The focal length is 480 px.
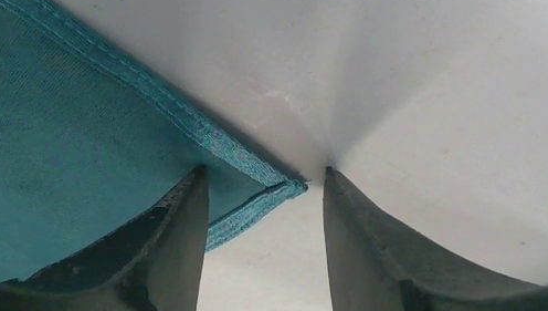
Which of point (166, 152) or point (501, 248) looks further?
point (501, 248)

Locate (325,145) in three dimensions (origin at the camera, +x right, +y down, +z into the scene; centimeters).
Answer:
(1.5, -0.3, 14.0)

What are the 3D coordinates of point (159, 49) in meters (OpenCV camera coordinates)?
(-0.028, -0.026, 0.116)

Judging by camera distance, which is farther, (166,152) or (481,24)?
(166,152)

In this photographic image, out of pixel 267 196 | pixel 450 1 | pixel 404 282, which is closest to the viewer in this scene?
pixel 404 282

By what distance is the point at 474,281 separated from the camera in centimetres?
6.9

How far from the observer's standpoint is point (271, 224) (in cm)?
17.3

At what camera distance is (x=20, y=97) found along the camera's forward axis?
0.415 feet

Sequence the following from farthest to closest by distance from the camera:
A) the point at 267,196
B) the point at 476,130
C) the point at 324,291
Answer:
1. the point at 324,291
2. the point at 267,196
3. the point at 476,130

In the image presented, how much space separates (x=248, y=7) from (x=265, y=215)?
0.082 meters

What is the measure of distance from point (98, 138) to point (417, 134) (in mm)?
92

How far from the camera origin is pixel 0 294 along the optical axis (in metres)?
0.040

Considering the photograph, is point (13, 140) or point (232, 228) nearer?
point (13, 140)

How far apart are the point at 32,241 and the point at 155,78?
0.102 metres

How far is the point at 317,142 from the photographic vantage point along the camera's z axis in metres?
0.139

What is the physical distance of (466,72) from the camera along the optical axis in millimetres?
118

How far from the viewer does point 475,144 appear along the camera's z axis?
0.453 ft

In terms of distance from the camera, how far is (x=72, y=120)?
133 mm

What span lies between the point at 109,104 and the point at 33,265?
107 millimetres

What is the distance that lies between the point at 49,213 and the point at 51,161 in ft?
0.098

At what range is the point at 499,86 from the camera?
0.398 ft

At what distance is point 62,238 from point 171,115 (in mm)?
83

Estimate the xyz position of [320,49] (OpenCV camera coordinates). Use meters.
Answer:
(0.011, -0.026, 0.114)
